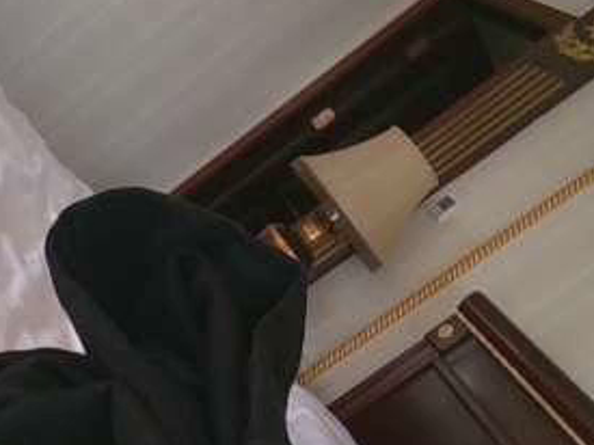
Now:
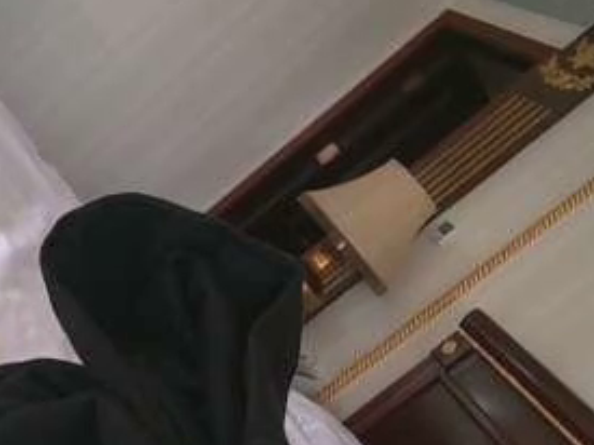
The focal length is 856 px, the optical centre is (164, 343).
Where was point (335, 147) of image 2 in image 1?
[332, 113]
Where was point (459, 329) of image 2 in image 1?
[456, 312]
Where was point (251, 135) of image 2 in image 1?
[244, 95]
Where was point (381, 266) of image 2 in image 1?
[376, 241]
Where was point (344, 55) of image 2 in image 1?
[346, 14]
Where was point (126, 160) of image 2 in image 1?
[110, 116]
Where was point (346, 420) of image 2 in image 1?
[331, 404]
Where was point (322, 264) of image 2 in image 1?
[314, 235]
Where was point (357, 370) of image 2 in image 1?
[345, 350]
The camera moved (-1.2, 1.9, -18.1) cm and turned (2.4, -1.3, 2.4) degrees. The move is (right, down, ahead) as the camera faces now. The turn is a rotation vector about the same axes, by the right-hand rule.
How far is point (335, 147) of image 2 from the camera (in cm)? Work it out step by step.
In image 1: (332, 113)
Lens distortion: small
Corrected for the turn = (332, 113) rotated by (-2.4, 1.3, -2.4) degrees = (341, 143)
Shift in x = 341 − 335 = 6 px, too small to triangulate
Depth by eye ≈ 386.7 cm
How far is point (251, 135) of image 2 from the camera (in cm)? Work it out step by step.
In image 1: (244, 95)
Lens distortion: small
Corrected for the turn = (244, 95) rotated by (-2.4, 1.3, -2.4) degrees = (253, 129)
Shift in y = 129 − 135 = -6 px, too small to triangulate
Depth by eye ≈ 391.1 cm
